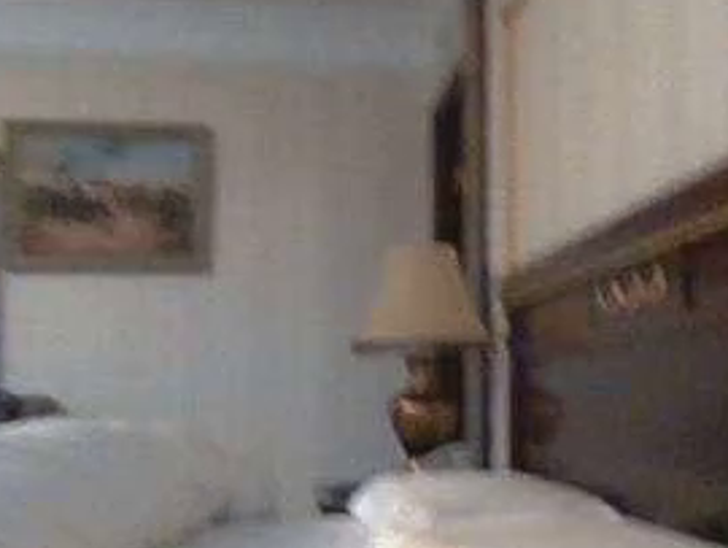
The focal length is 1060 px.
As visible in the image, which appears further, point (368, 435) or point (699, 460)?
point (368, 435)

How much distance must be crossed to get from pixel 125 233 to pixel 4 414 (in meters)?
0.931

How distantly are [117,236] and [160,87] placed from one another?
25.12 inches

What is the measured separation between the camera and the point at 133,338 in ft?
14.440

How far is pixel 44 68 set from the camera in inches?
176.91

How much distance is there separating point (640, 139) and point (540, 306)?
654 mm

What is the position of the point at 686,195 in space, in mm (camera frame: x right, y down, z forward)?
(480, -117, 1542)

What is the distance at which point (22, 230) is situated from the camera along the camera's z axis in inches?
173.63

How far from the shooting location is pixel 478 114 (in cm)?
345.7

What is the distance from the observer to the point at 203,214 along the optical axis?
176.33 inches

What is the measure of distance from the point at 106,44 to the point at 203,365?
1367 millimetres

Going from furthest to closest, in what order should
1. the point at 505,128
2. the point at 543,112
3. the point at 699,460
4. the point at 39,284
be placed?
1. the point at 39,284
2. the point at 505,128
3. the point at 543,112
4. the point at 699,460

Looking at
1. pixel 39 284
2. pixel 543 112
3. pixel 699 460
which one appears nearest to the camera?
pixel 699 460

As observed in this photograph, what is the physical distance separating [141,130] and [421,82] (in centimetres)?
118.4

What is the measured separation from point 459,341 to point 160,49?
2.146 m

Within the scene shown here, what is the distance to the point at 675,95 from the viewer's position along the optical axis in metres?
1.731

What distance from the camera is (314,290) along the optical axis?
448.2 cm

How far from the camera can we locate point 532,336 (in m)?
2.564

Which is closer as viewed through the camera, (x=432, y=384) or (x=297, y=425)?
(x=432, y=384)

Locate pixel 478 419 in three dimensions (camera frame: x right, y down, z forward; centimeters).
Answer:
(37.4, 47.3, 338.5)

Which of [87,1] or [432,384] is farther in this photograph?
[87,1]

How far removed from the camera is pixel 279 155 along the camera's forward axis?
4536mm

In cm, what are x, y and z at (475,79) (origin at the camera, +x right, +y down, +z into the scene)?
(37.0, -62.8, 347.2)
